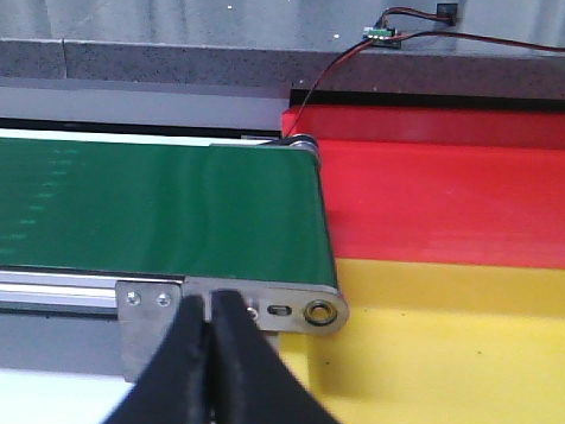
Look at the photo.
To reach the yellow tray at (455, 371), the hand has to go right.
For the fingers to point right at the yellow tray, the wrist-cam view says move down.
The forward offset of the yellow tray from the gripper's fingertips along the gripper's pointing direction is 0.170m.
